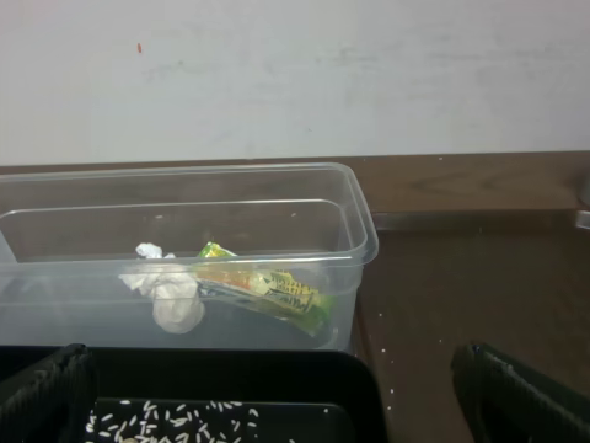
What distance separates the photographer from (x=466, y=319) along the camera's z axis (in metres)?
0.33

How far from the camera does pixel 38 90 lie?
56.0 cm

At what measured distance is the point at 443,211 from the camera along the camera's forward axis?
18.14 inches

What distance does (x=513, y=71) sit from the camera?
57.3 cm

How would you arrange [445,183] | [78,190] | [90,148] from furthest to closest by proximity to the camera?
[90,148], [445,183], [78,190]

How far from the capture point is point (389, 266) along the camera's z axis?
15.29 inches

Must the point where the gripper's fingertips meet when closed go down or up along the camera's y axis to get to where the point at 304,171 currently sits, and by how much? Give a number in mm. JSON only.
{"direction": "up", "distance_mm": 76}

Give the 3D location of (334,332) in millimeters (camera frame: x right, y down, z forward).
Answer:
(27, 77, 277)

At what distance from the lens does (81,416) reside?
91 mm

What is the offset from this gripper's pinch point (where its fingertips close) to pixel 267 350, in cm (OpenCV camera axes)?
(-1.1, 4.9, 16.0)

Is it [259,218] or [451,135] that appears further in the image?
[451,135]

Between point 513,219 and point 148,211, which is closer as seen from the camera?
point 148,211

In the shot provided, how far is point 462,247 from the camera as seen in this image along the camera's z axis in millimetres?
412

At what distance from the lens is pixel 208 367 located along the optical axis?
0.863 feet

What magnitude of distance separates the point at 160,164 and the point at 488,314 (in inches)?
19.30

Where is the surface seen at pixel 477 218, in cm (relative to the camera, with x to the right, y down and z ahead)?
(20.2, -0.3, 45.5)

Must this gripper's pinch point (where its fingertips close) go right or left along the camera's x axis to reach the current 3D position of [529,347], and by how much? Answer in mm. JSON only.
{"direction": "right", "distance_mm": 179}

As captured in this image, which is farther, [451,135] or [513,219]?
[451,135]

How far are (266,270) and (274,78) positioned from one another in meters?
0.40

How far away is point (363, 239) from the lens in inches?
9.86

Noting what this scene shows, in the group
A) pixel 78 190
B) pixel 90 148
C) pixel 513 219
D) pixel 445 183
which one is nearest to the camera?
pixel 78 190

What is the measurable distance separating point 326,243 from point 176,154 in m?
0.34

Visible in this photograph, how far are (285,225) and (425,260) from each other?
0.14 m

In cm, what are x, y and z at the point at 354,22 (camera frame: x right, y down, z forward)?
(7.8, -26.3, 53.2)

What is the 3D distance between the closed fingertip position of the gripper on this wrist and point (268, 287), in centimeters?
14.9

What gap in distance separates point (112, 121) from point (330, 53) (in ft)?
1.10

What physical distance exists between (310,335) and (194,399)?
0.290ft
